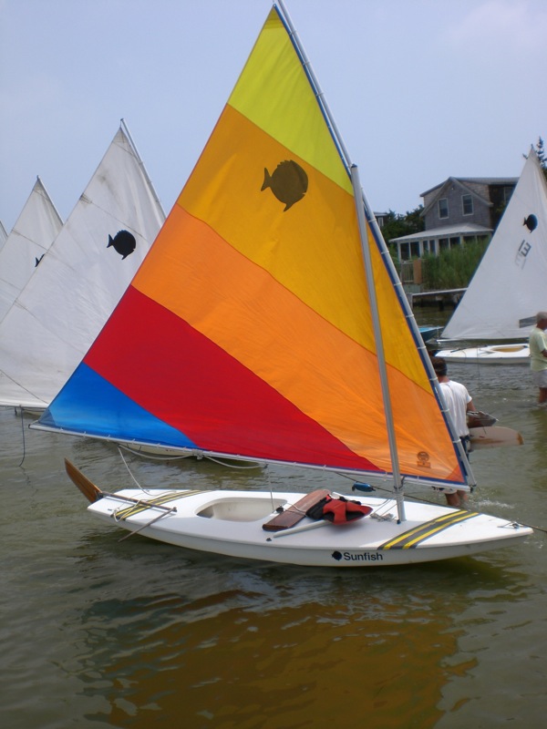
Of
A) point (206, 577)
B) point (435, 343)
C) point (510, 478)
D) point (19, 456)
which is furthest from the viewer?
point (435, 343)

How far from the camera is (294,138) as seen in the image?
7.22 m

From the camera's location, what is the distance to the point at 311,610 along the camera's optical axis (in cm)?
689

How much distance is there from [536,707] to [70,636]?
12.7 feet

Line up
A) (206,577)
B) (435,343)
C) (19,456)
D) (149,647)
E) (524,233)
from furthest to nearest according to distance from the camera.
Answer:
(435,343), (524,233), (19,456), (206,577), (149,647)

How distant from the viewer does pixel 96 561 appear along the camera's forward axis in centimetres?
838

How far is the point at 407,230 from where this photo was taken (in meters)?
64.4

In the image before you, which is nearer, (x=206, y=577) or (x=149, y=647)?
(x=149, y=647)

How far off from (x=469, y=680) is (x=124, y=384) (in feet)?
13.9

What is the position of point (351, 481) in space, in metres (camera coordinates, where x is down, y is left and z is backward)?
(1.69, -1.12, -11.12)

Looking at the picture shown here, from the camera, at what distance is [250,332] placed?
24.5ft

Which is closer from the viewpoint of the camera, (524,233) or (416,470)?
(416,470)

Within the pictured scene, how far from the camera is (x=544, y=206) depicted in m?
19.0

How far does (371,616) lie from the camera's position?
667 centimetres

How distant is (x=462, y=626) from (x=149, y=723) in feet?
8.79

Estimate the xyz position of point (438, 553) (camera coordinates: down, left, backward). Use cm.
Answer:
(171, -149, -699)

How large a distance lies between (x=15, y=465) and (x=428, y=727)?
1015 centimetres

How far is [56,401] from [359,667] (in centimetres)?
420

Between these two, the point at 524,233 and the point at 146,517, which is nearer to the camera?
the point at 146,517

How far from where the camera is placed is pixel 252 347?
747cm

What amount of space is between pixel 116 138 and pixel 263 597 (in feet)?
28.8

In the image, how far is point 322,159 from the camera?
706 centimetres

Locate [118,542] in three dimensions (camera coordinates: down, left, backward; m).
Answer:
(2.04, 1.78, -8.86)
